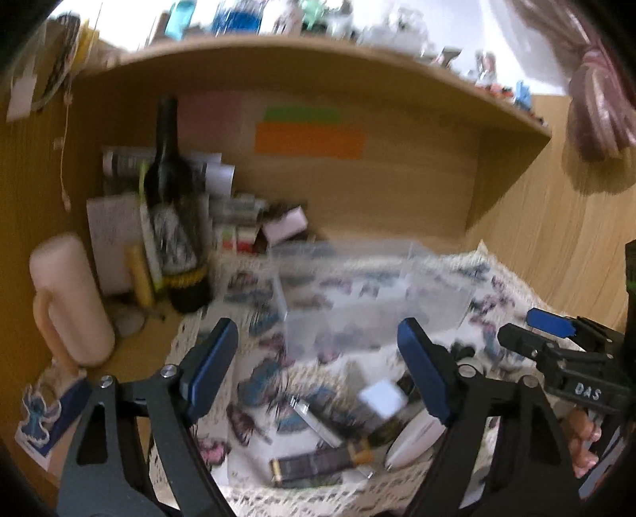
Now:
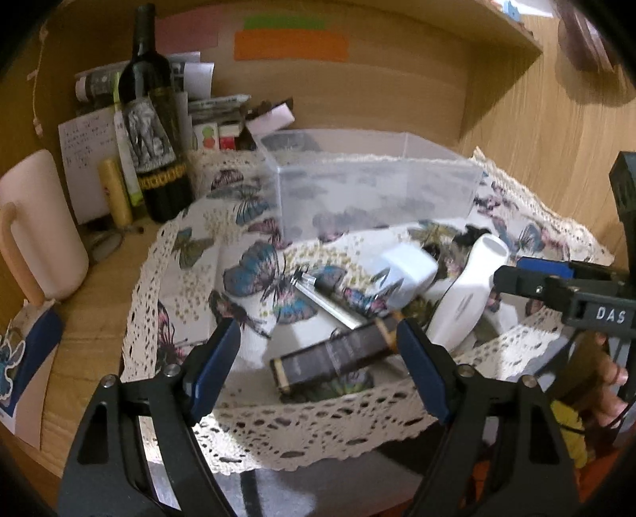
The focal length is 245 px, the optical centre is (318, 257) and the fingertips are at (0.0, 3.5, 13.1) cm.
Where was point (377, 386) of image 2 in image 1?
[344, 483]
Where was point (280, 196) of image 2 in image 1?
[286, 317]
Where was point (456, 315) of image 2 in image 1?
[417, 437]
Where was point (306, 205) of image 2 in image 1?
[310, 324]
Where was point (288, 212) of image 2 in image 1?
[293, 332]
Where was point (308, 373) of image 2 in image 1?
[295, 473]
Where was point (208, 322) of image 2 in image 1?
[226, 427]
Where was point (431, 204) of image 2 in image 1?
[426, 316]
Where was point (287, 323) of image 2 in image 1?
[284, 434]
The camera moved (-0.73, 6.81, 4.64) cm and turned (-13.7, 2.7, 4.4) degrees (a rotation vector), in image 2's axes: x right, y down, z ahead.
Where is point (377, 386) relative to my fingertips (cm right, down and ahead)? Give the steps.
Match in image 1: (344, 483)
Lens distortion: too large to triangulate
Depth: about 12.0 cm
Right of the camera: about 3.3 cm
Down from the camera: about 7.2 cm
Offset = (right, down, depth) - fingertips = (3.3, 7.2, 12.0) - (0.0, 3.5, 13.1) = (3.3, 3.7, -1.1) cm
Would the fingertips close on that exact spot? no
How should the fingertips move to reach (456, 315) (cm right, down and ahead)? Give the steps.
Match in image 1: (417, 437)
Lens distortion: too large to triangulate
Depth: about 14.0 cm
Right of the camera: about 9.2 cm
Down from the camera: about 3.8 cm
Offset = (right, down, depth) - fingertips = (9.2, 3.8, 14.0) - (0.0, 3.5, 13.1) = (9.2, 0.3, 0.9) cm
Would the fingertips close on that exact spot? no
